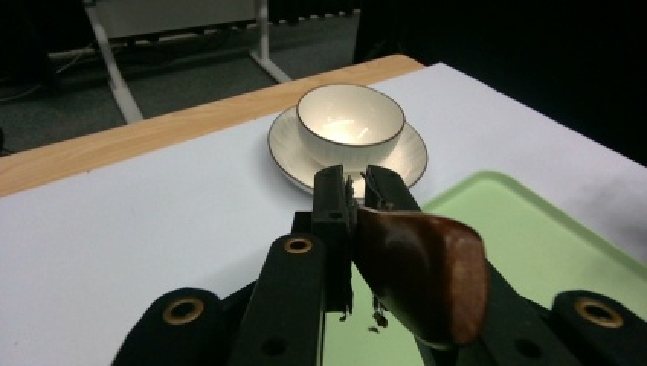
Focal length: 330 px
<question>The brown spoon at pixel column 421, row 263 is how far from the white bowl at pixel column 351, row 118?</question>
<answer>About 349mm, straight-line.</answer>
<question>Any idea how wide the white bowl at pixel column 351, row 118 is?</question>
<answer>Around 111mm, I'd say.</answer>
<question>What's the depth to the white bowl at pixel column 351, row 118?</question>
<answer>It's about 395mm away.</answer>
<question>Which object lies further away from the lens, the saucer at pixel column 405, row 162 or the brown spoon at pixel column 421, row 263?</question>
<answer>The saucer is more distant.</answer>
